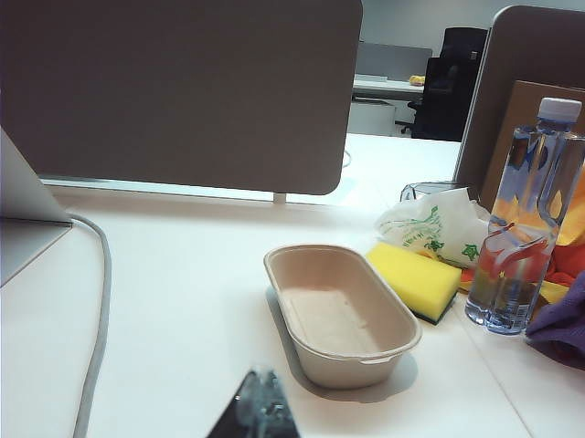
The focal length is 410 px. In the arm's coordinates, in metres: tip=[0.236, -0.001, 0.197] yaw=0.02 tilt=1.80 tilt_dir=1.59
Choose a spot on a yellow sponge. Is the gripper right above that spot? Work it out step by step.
Yellow sponge: pixel (417, 282)
Going straight down, the gripper lands: below the picture
Gap right in the picture ≈ 0.135 m
Gap up in the picture ≈ 0.323 m
Picture right, in the arm's axes = (cos(yaw), sin(yaw)) = (cos(0.02), sin(0.02)) = (1.000, 0.020)
Picture up, in the arm's axes = (-sin(yaw), cos(yaw)) = (-0.020, 1.000)
Move = gap right × picture right + gap up × picture up = 0.135 × (1.000, 0.020) + 0.323 × (-0.020, 1.000) = (0.129, 0.326) m
New position = tip + move = (0.236, -0.001) + (0.129, 0.326) = (0.365, 0.325) m
Distance to move = √(0.129² + 0.326²) = 0.351 m
Lined up (within 0.02 m)? 0.351 ≥ 0.02, so no
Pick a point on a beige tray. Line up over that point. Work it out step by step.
Beige tray: pixel (344, 315)
Going straight down, the gripper lands: below the picture
Gap right in the picture ≈ 0.057 m
Gap up in the picture ≈ 0.297 m
Picture right, in the arm's axes = (cos(yaw), sin(yaw)) = (cos(0.02), sin(0.02)) = (1.000, 0.020)
Picture up, in the arm's axes = (-sin(yaw), cos(yaw)) = (-0.020, 1.000)
Move = gap right × picture right + gap up × picture up = 0.057 × (1.000, 0.020) + 0.297 × (-0.020, 1.000) = (0.051, 0.298) m
New position = tip + move = (0.236, -0.001) + (0.051, 0.298) = (0.287, 0.297) m
Distance to move = √(0.051² + 0.298²) = 0.302 m
Already lined up (within 0.02 m)? 0.302 ≥ 0.02, so no
